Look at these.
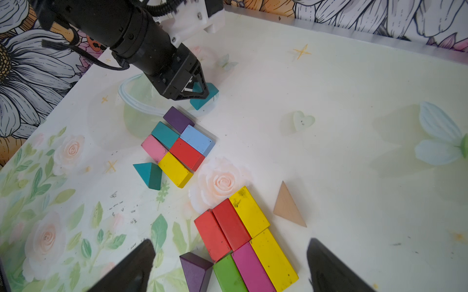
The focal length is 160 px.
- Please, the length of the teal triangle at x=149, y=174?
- Roughly 5 centimeters
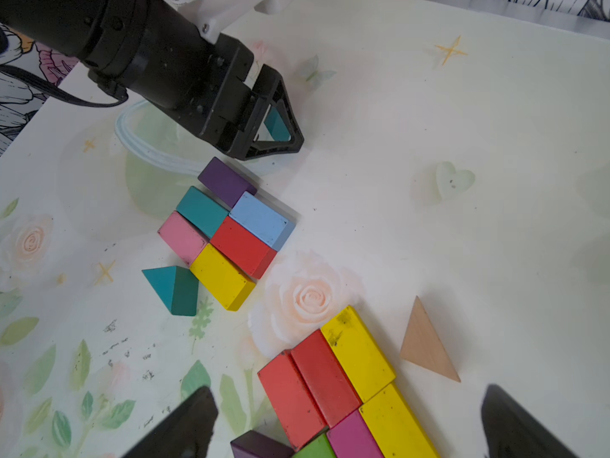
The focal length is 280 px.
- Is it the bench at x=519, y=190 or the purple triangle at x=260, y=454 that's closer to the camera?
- The purple triangle
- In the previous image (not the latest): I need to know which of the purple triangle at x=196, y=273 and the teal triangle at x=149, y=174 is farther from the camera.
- The teal triangle
